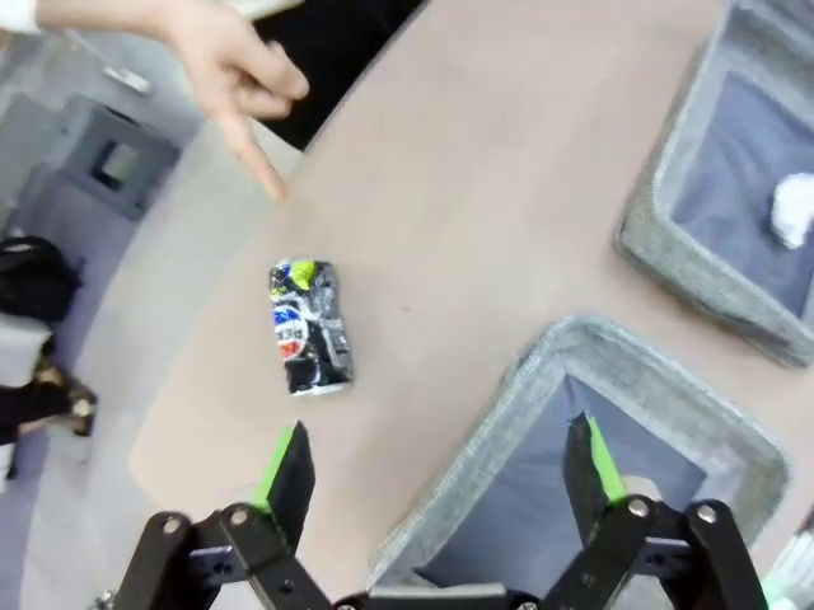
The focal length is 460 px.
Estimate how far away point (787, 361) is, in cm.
29.9
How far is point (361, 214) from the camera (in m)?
0.40
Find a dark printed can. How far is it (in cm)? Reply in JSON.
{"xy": [308, 325], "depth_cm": 35.6}
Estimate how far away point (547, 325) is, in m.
0.35
